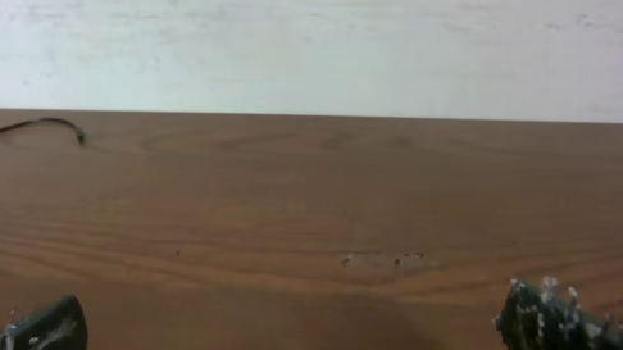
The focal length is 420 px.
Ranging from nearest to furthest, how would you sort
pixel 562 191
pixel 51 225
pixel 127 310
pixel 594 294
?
pixel 127 310 < pixel 594 294 < pixel 51 225 < pixel 562 191

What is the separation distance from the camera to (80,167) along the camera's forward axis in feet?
1.555

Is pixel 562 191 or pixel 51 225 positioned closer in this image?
pixel 51 225

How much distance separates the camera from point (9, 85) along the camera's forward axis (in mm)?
616

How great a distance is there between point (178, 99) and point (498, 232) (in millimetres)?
464

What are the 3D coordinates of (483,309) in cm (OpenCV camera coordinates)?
(12.8, 10.1, 31.7)

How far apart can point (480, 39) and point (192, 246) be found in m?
0.452

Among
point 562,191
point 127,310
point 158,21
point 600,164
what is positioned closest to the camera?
point 127,310

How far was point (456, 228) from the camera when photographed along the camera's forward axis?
398mm

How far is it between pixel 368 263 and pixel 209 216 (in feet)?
0.522

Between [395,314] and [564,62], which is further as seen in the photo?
[564,62]

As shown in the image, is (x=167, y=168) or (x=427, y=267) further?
(x=167, y=168)

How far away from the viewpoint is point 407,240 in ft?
1.254

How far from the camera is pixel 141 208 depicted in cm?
40.8

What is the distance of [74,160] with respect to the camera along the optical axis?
1.592ft

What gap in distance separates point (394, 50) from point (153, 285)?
16.85 inches

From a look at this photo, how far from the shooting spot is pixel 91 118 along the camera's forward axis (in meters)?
0.594

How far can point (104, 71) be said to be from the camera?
1.965ft

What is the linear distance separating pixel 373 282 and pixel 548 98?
42.9cm

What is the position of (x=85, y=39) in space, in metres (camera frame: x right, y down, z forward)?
(-0.327, -0.196, 0.576)

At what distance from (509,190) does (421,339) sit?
23.5cm

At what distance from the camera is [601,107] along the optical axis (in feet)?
1.980

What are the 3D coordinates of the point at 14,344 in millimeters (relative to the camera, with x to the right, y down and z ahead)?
(-52, 30, 68)
